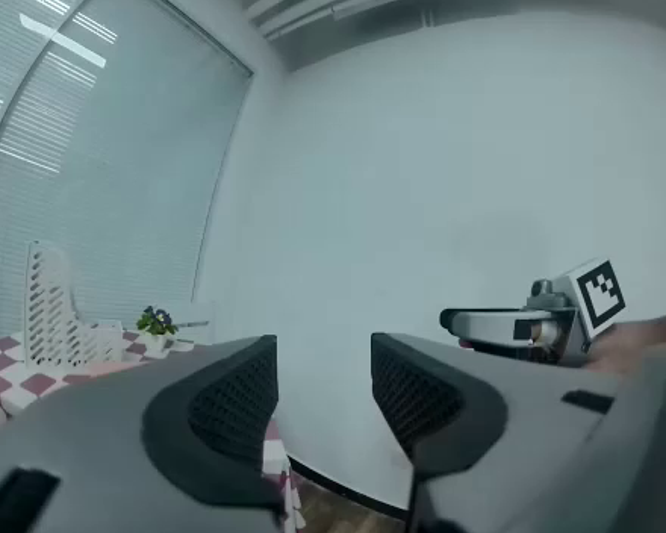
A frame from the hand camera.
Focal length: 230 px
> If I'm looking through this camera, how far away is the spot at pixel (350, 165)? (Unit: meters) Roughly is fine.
approx. 1.05 meters
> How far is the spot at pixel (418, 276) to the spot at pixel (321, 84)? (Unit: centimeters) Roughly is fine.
approx. 140 centimeters
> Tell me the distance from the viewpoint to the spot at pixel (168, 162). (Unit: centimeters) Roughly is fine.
approx. 92 centimeters
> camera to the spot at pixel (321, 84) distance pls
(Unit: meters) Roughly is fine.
approx. 1.25 meters
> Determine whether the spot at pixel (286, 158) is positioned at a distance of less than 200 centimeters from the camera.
yes
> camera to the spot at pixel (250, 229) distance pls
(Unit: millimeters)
approx. 1336 millimeters
